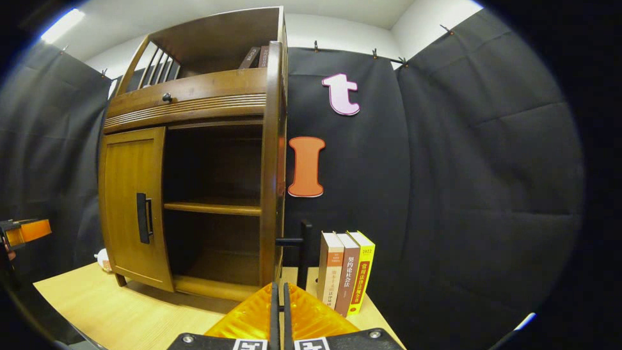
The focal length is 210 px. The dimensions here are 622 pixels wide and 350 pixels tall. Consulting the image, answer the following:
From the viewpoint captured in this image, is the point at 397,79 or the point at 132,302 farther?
the point at 397,79

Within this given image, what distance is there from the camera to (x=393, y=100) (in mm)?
1069

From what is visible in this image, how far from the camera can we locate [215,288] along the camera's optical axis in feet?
1.594

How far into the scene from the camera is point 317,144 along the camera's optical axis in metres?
1.043

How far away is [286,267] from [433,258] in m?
0.778

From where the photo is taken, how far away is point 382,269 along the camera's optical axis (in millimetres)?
995

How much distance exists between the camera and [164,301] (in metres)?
0.440

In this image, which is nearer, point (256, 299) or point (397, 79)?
point (256, 299)

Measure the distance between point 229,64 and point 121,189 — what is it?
0.839 meters

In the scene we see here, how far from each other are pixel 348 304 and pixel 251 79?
30.90 inches

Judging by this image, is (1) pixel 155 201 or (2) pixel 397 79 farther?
(2) pixel 397 79

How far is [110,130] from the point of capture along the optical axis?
40.7cm

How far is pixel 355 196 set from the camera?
103.5 centimetres

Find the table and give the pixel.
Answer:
[122,318]

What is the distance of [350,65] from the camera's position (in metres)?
1.091

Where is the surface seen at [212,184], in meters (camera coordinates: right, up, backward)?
(-0.413, -0.043, -0.794)

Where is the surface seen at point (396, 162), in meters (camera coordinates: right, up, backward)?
(0.465, 0.083, -1.042)

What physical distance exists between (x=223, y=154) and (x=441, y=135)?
101.6 centimetres
